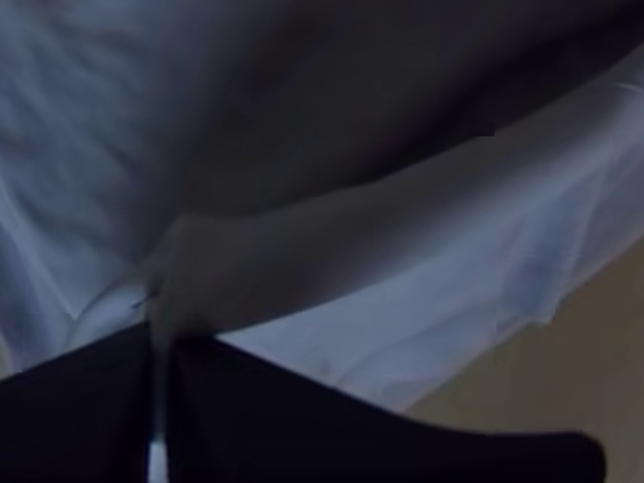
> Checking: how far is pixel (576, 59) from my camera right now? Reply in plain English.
The distance between the lens and pixel (576, 59) is 22.9cm.
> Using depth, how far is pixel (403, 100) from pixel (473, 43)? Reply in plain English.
The distance from pixel (403, 100) to pixel (473, 43) is 3.6cm.
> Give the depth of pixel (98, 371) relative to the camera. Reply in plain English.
The distance from the camera to pixel (98, 371) is 7.6cm.
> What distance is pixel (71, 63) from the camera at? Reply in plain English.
The estimated depth of pixel (71, 63) from the camera is 17.1cm.
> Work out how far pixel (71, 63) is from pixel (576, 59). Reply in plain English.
Between pixel (71, 63) and pixel (576, 59), the distance is 18.5cm.
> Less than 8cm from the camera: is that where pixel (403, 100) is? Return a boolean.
false
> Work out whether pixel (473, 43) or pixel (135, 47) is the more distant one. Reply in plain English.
As for pixel (473, 43) and pixel (135, 47), the farther away is pixel (473, 43).
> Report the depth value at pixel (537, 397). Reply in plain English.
Seen from the camera, pixel (537, 397) lies at a depth of 26.3cm.
